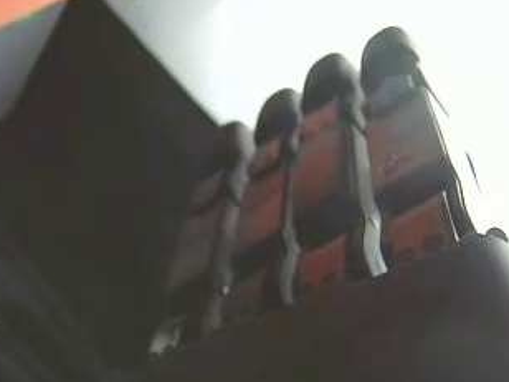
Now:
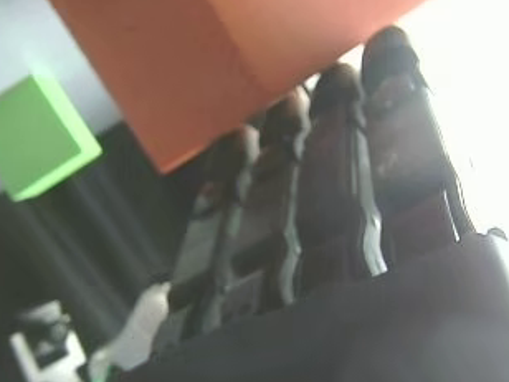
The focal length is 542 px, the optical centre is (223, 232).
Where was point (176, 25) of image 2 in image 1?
out of view
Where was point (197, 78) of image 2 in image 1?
out of view
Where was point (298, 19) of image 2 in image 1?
out of view
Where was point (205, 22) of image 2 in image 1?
out of view
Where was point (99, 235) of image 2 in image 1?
out of view
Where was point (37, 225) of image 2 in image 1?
out of view
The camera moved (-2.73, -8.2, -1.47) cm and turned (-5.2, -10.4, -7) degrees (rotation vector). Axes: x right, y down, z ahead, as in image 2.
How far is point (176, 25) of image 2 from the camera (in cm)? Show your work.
Match in image 1: out of view, so can't triangulate
Estimated depth: about 16.5 cm
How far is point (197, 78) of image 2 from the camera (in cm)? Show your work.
Match in image 1: out of view, so can't triangulate
Estimated depth: about 17.4 cm
